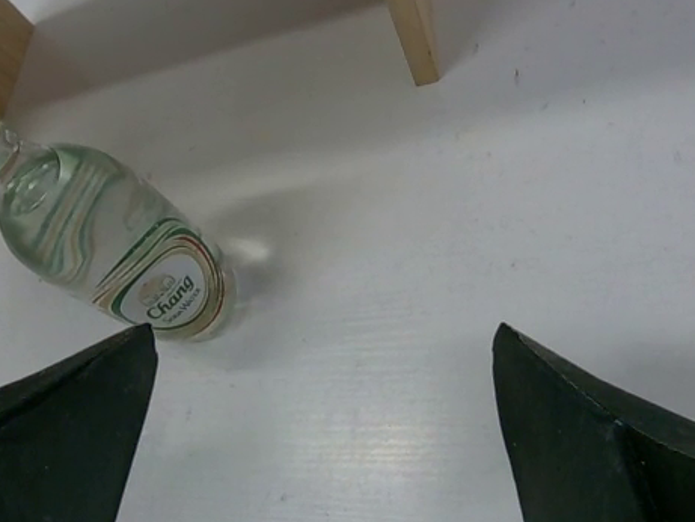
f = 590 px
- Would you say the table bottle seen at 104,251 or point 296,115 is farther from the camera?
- Point 296,115 is more distant.
